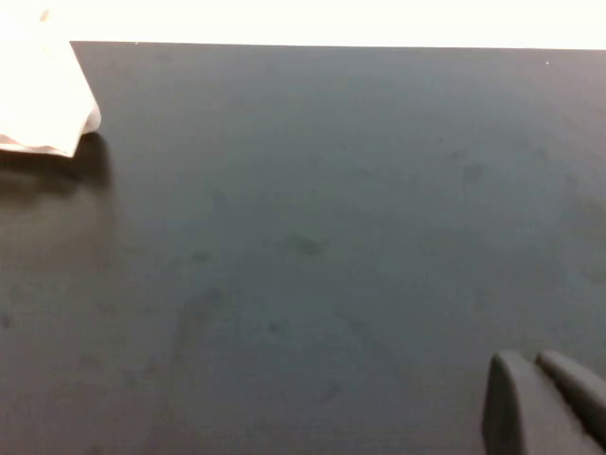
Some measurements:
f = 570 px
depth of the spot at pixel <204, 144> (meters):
0.384
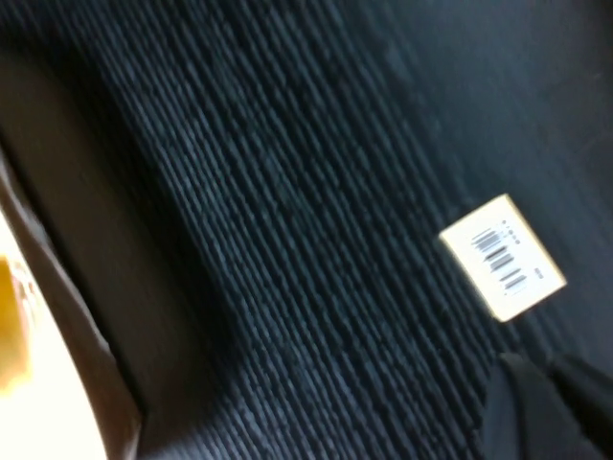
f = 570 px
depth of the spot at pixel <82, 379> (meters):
0.164
